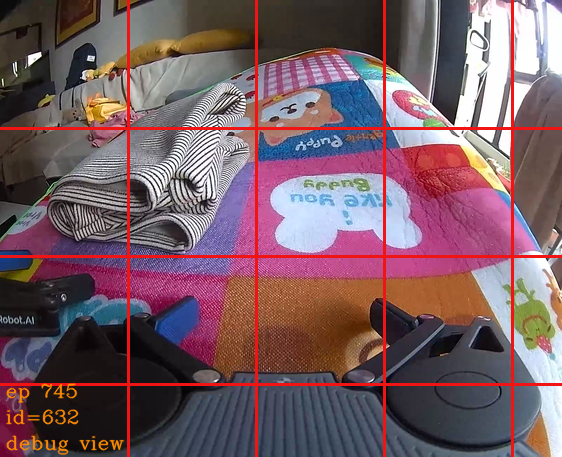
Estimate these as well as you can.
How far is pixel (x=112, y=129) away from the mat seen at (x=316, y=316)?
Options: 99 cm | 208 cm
99 cm
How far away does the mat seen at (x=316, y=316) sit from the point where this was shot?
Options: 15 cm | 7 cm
15 cm
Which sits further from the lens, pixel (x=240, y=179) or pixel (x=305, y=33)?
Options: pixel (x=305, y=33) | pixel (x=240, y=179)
pixel (x=305, y=33)
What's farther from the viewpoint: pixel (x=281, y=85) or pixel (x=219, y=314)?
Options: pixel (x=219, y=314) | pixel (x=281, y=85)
pixel (x=281, y=85)
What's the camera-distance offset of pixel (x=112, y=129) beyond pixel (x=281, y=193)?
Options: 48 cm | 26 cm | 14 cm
48 cm
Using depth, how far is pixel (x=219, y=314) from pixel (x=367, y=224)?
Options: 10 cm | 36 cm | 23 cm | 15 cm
15 cm
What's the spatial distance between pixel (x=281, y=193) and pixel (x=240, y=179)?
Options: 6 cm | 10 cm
6 cm
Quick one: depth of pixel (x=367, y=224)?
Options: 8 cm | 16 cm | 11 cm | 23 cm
23 cm
